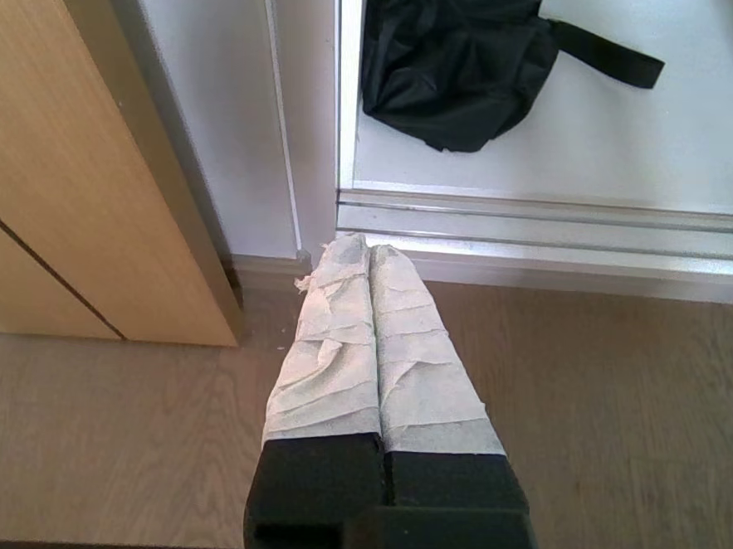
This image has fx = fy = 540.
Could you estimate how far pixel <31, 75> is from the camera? 28.1 centimetres or so.
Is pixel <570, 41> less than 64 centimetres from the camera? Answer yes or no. No.
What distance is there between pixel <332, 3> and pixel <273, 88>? Roughly 9.4 centimetres.
